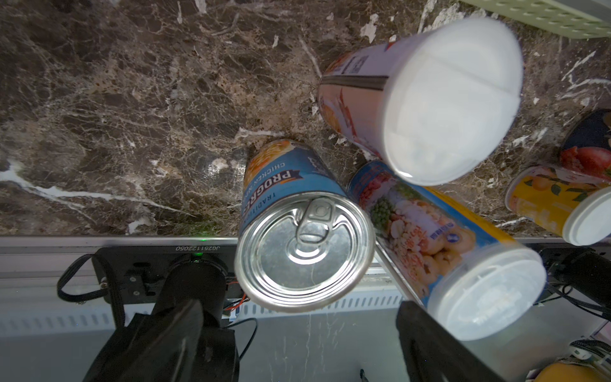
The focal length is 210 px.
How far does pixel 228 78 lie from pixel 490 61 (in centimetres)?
16.9

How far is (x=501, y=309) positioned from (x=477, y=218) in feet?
0.166

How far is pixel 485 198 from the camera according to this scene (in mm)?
288

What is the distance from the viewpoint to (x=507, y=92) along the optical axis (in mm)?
94

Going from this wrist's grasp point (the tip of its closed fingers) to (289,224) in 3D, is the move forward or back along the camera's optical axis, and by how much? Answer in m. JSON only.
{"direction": "forward", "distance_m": 0.024}

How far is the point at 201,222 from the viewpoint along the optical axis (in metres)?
0.230

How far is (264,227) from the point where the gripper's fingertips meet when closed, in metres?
0.042

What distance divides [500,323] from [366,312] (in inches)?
9.13

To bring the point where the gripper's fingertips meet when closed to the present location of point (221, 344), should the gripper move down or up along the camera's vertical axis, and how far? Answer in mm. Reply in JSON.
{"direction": "down", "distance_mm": 81}

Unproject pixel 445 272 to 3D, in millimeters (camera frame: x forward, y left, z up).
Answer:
(121, -83, -43)

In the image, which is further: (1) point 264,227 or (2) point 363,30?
(2) point 363,30

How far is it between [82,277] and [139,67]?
0.216 metres

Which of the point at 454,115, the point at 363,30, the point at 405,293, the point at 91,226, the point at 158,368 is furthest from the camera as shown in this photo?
the point at 91,226

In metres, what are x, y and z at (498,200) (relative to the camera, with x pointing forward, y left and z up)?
(0.293, -0.275, -0.012)

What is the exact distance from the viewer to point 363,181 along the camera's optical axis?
0.719ft

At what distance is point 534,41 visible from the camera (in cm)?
21.1

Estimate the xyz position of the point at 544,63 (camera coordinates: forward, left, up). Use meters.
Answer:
(0.222, -0.256, 0.124)

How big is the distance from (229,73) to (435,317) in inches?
8.53

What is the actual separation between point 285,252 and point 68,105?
203 mm

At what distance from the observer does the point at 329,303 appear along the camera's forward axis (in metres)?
0.147

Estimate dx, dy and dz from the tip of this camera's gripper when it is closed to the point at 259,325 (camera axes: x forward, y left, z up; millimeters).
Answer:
(175, 49, -108)

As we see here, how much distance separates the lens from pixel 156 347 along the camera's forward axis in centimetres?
6.6

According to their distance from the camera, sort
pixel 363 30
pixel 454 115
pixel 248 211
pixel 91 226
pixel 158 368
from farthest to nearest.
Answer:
pixel 91 226, pixel 363 30, pixel 248 211, pixel 454 115, pixel 158 368

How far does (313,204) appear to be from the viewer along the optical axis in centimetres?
11.6

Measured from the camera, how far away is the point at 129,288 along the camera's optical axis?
0.742ft

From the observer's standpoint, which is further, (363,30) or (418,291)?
(363,30)

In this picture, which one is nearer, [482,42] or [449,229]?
[482,42]
